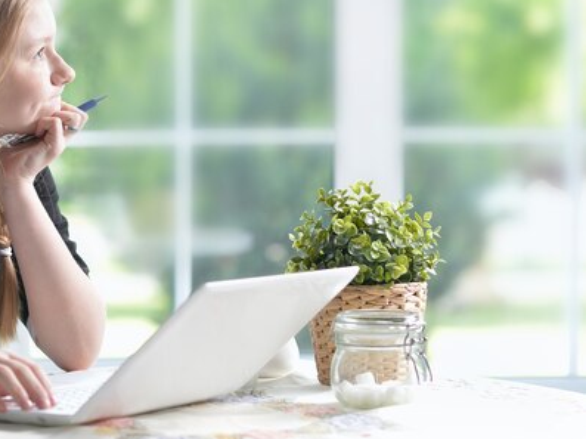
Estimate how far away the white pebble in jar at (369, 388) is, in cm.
301.1
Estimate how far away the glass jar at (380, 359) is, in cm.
301.5
